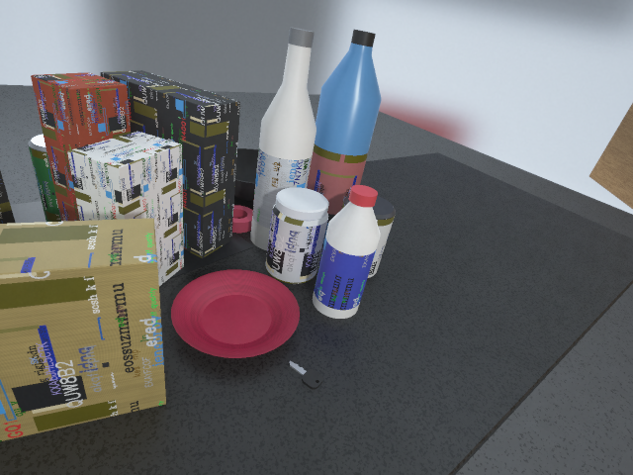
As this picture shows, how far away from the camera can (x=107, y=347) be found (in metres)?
0.275

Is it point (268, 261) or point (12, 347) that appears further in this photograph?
point (268, 261)

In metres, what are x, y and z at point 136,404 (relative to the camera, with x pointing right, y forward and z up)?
(-0.155, 0.319, -0.144)

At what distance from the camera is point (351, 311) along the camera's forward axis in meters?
0.468

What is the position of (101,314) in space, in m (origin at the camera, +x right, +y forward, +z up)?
(-0.150, 0.257, -0.053)

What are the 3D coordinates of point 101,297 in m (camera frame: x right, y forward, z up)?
(-0.146, 0.250, -0.041)

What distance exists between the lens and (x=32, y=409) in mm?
280

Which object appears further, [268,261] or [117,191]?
[268,261]

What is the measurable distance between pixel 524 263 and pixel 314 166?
430 mm

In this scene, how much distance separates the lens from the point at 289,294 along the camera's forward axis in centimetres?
46.2

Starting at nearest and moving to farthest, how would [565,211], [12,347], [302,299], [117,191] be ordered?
[12,347] < [117,191] < [302,299] < [565,211]

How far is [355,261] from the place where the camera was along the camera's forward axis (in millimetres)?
422

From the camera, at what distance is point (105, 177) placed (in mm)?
346

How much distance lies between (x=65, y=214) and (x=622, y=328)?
99.89 inches

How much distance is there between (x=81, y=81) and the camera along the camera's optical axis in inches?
16.01

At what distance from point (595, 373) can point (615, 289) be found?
1.339m

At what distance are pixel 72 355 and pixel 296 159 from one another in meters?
0.332

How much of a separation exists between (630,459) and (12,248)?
6.136 ft

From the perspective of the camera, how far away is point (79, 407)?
297mm

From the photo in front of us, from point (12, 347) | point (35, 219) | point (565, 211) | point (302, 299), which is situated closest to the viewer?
point (12, 347)

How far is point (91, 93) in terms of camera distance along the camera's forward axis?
39.6 centimetres

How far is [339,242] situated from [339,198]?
0.561ft
